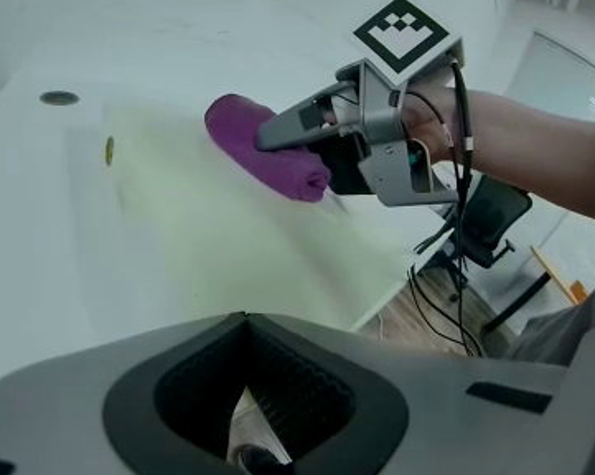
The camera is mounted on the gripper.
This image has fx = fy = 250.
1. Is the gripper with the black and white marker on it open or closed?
It is closed around something soft.
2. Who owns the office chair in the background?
Can't tell from the photo.
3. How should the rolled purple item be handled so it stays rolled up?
Grip it gently around the middle and keep the loose edge tucked in.
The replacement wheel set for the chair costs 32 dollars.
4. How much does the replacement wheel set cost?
The replacement wheel set costs 32 dollars.
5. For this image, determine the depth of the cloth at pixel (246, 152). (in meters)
0.242
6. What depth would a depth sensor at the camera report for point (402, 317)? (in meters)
1.740
